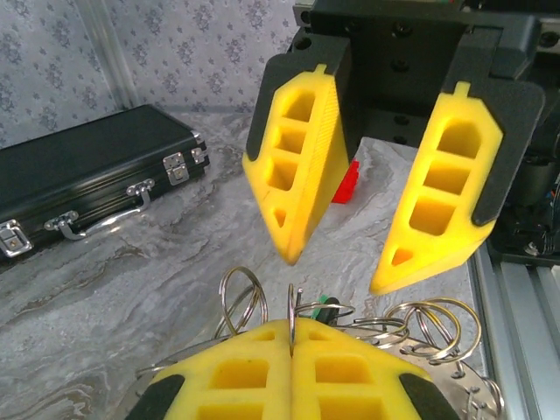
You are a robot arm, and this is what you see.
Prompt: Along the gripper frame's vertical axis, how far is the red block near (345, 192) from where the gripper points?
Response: 8.7 cm down

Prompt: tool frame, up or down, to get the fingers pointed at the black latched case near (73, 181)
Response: Down

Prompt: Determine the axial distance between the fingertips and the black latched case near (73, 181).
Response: Approx. 29.5 cm

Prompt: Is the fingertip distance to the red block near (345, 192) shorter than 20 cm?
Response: Nope

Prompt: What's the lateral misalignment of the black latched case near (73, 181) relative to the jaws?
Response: 24.7 cm left

